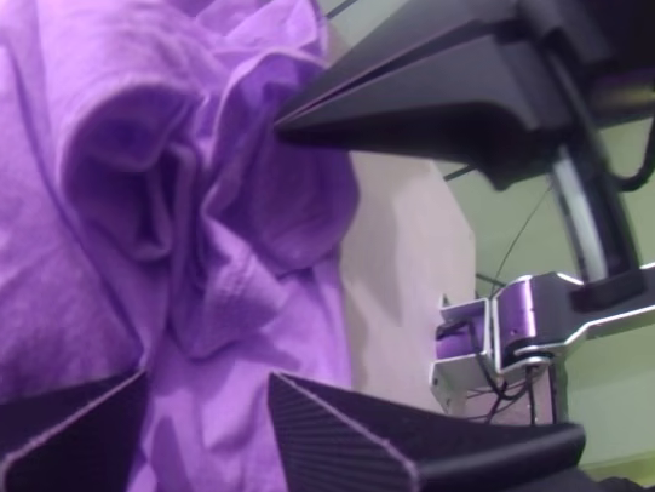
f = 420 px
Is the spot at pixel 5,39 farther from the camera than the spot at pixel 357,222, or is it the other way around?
the spot at pixel 357,222

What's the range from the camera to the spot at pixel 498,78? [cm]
10.3 centimetres

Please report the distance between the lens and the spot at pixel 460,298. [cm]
49.3 centimetres

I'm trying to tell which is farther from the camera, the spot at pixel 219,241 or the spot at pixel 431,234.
the spot at pixel 431,234

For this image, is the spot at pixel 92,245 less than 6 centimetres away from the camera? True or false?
false

